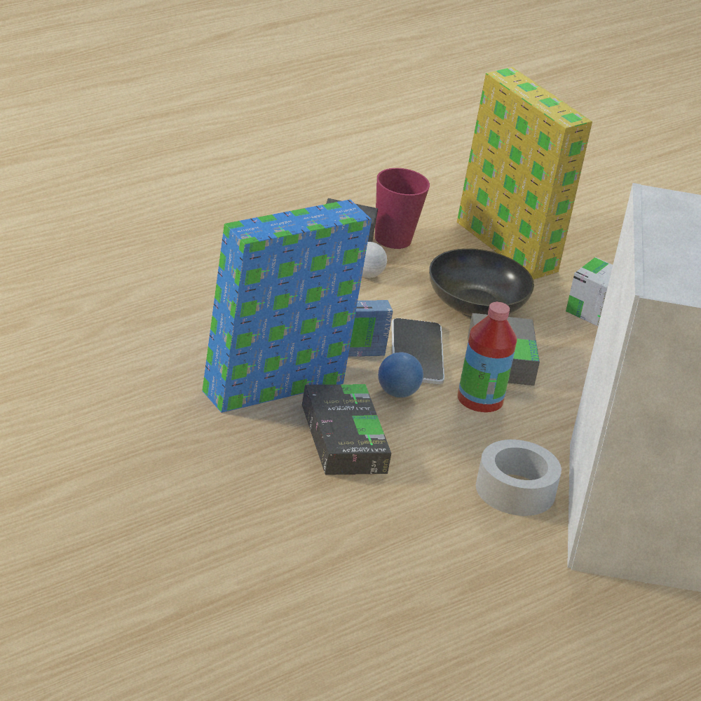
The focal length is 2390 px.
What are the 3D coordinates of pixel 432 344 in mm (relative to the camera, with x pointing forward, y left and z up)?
(3637, -124, 9)

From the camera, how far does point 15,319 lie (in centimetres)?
354.7

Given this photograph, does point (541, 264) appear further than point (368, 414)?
Yes

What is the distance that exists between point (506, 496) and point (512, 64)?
1.396 m

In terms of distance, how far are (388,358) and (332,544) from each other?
388 millimetres

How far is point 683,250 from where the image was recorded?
3108mm

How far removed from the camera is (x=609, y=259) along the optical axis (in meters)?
3.941

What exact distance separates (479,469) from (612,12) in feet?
5.460

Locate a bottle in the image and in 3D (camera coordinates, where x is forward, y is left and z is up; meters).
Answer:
[488,361], at (3.470, -0.200, -0.016)

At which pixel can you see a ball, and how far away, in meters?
(374,260), 3.749 meters

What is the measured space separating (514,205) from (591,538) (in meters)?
0.802

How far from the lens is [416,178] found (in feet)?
12.696

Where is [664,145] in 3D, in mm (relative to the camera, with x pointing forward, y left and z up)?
(4306, -567, 370)

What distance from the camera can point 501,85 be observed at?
379.2 centimetres

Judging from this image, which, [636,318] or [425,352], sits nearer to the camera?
[636,318]

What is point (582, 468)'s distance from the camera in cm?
325.7

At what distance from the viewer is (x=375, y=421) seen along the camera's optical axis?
339.5cm

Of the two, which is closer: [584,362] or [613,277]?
[613,277]

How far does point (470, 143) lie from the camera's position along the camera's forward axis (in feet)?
13.803
